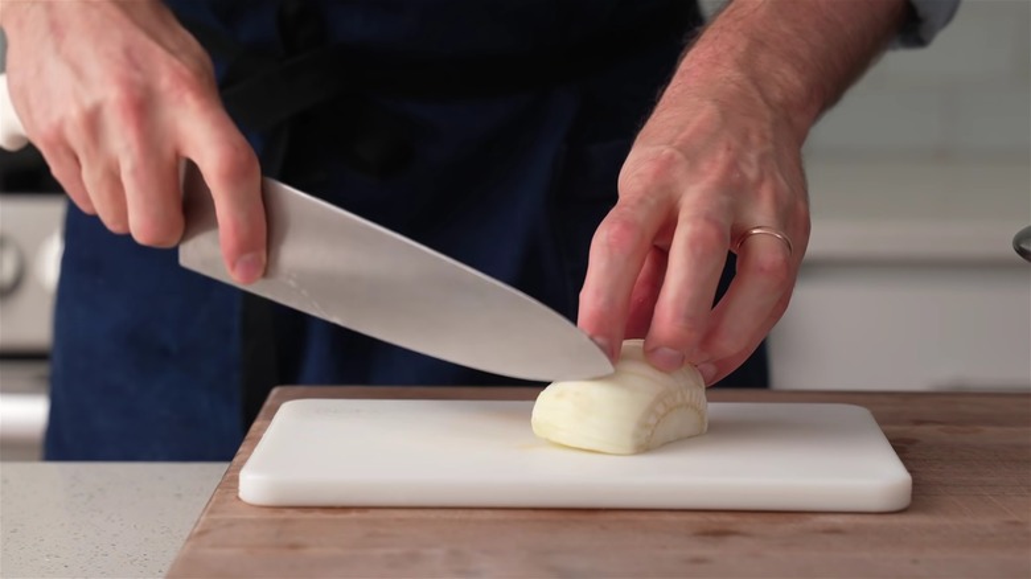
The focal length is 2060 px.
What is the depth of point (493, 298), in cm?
87.7
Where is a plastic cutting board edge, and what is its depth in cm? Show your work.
Pixel: (562, 473)
Opposite edges: (250, 458), (900, 463)
Size in pixels = √((900 − 250)² + (463 − 458)²) = 650 px
Actual size ≈ 26.8 cm
Depth = focal length × actual size / size in pixels = 2060 × 26.8 / 650 = 84.9 cm
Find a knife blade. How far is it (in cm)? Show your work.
Pixel: (393, 290)
Opposite edges: (187, 210), (611, 369)
Size in pixels = √((611 − 187)² + (369 − 210)²) = 453 px
Actual size ≈ 19.6 cm
Depth = focal length × actual size / size in pixels = 2060 × 19.6 / 453 = 89.1 cm
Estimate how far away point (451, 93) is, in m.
1.084
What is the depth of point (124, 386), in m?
1.121
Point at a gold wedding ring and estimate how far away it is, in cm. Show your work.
Pixel: (762, 233)
Opposite edges: (738, 237), (787, 237)
Size in pixels = 787 − 738 = 49 px
Actual size ≈ 2.1 cm
Depth = focal length × actual size / size in pixels = 2060 × 2.1 / 49 = 88.3 cm
